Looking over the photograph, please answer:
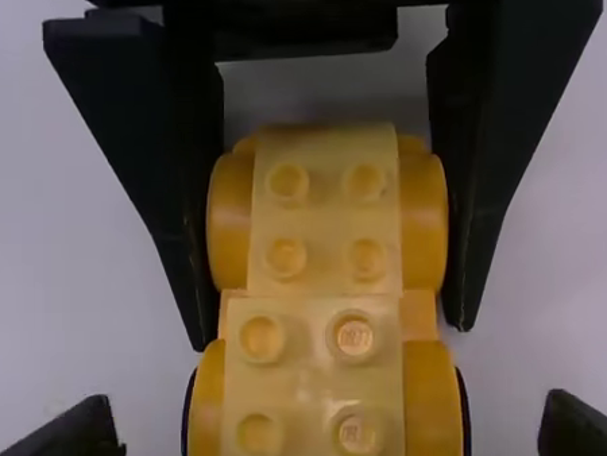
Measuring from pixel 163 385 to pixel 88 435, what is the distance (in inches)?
2.26

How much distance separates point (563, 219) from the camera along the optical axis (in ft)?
0.492

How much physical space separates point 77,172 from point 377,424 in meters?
0.122

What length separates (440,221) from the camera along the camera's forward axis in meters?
0.112

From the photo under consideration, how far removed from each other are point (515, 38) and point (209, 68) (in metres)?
0.073

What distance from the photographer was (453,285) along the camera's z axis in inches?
4.88

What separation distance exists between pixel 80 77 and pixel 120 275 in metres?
0.071

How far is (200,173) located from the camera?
12.1cm

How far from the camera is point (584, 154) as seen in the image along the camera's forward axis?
6.13 inches

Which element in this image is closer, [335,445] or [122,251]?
[335,445]

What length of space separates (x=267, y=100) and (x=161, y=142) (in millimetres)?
72

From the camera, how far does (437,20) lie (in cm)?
17.5

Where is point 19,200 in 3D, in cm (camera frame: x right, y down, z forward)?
(-8.7, -0.8, 16.5)

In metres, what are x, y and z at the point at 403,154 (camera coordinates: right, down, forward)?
(0.023, -0.017, 0.120)

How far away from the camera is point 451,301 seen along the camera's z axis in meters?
0.127

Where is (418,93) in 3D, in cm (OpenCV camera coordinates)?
(3.7, -4.3, 16.7)

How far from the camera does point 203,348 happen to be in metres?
0.129

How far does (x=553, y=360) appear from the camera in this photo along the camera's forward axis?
5.41 inches

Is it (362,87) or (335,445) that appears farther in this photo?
(362,87)

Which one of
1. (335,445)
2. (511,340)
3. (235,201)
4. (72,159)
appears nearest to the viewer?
(335,445)

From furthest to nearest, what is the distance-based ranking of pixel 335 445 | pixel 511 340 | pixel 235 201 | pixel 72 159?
pixel 72 159
pixel 511 340
pixel 235 201
pixel 335 445

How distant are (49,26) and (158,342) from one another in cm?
8.5
